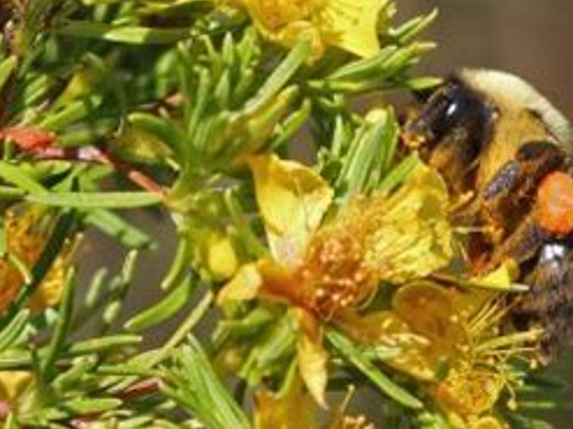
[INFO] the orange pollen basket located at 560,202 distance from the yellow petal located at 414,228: 3.3 cm
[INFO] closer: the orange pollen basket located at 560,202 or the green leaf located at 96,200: the green leaf
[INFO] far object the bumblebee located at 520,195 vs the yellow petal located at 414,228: the bumblebee
